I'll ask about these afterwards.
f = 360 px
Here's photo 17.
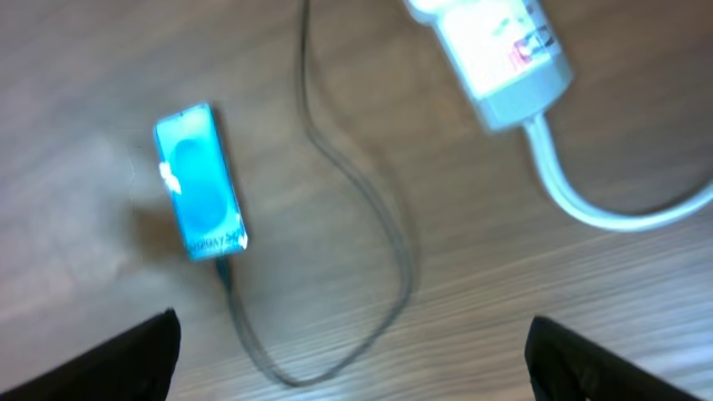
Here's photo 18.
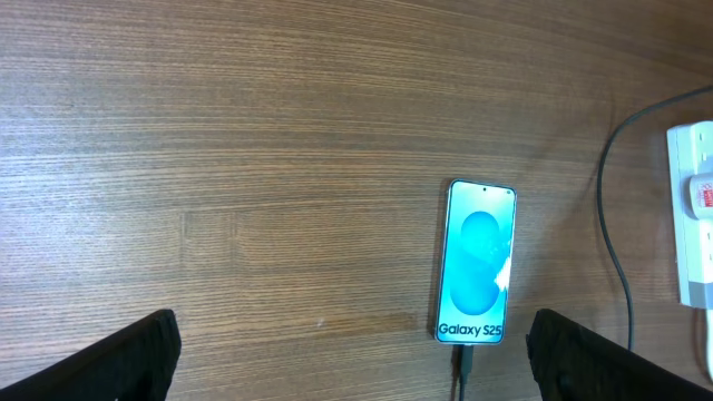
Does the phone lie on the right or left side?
right

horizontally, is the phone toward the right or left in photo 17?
left

